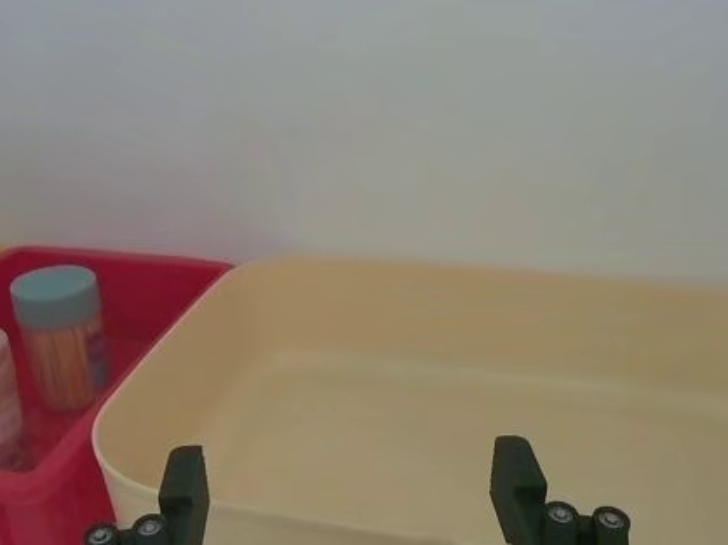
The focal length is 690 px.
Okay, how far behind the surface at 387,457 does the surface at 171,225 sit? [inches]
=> 4.6 inches
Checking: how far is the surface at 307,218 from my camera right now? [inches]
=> 17.5 inches
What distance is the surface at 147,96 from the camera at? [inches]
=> 16.9 inches
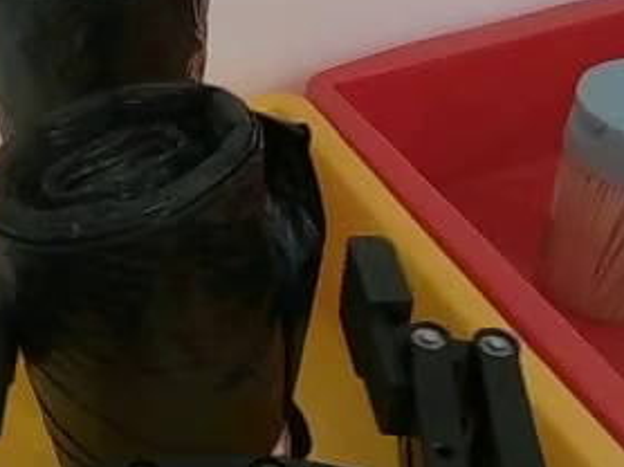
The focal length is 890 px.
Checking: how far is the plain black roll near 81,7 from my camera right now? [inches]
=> 6.7 inches
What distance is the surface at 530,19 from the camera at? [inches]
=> 15.1 inches
